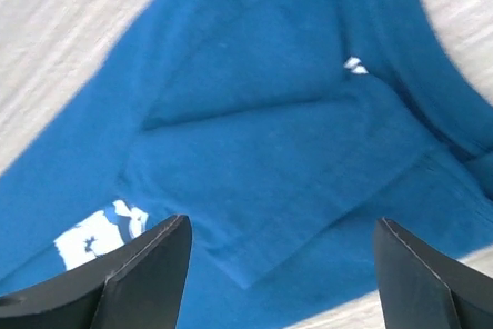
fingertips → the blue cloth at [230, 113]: 14.4 centimeters
